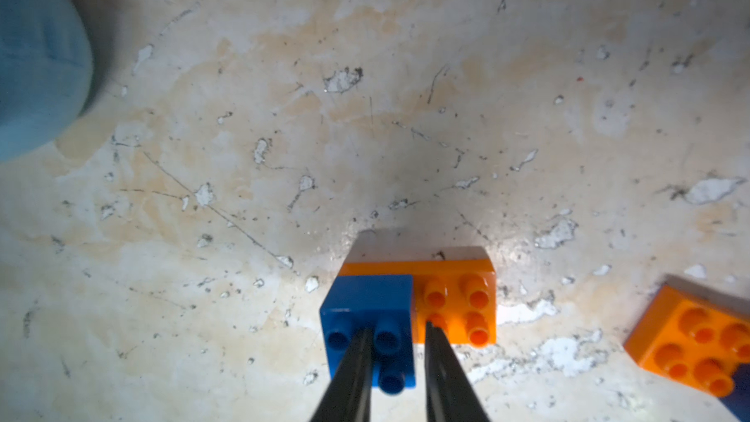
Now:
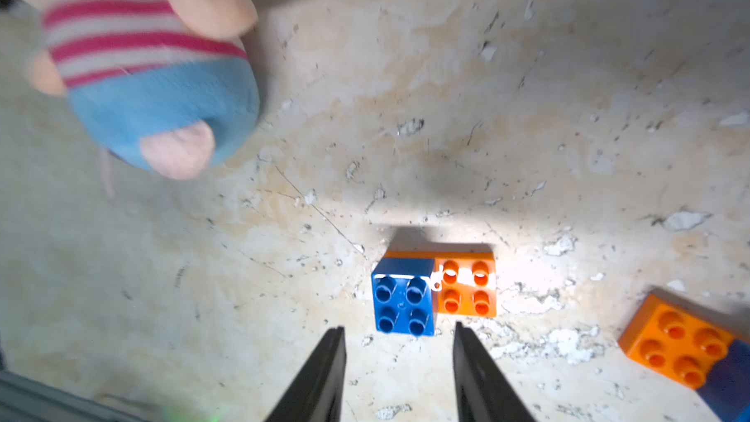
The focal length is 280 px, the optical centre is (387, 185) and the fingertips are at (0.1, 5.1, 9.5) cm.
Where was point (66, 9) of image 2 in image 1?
out of view
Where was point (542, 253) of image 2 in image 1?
[532, 247]
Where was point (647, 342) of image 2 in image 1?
[665, 348]
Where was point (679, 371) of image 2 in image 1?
[703, 379]
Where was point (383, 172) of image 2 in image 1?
[308, 151]
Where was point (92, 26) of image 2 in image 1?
out of view
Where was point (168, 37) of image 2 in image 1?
out of view
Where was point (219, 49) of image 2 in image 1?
out of view
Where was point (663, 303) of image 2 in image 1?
[682, 298]
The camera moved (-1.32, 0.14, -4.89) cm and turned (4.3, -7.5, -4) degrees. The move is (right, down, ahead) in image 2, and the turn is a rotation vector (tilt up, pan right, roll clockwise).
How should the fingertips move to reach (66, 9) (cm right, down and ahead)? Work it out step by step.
Match in image 1: out of view, so can't triangulate
Depth ≈ 10.6 cm
Right of the camera ≈ -12.2 cm
Down from the camera ≈ -6.2 cm
From the fingertips = (right, down, depth) − fingertips = (-12.2, -6.2, 10.6) − (0.1, 5.1, 9.5) = (-12.3, -11.3, 1.1) cm
Between the fingers? no
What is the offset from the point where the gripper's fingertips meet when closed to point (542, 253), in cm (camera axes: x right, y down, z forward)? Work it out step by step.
Match in image 1: (532, 247)
Lens distortion: small
Corrected for the turn = (532, 247) rotated by (-4.3, 7.5, 4) degrees = (580, 288)
Shift in x = 580 − 542 = 38 px
Pixels from centre = 580 − 387 = 193 px
Depth = (focal length × move right − pixels from centre × move ahead) / shift = (280 × (-1.32) − 193 × (-4.89)) / 38 = (-369.6 − (-943.77)) / 38 = 574.17 / 38 = 15.1 cm
Right of the camera ≈ 8.3 cm
Down from the camera ≈ 3.4 cm
From the fingertips = (right, down, depth) − fingertips = (8.3, 3.4, 15.1) − (0.1, 5.1, 9.5) = (8.2, -1.7, 5.6) cm
Between the fingers? no
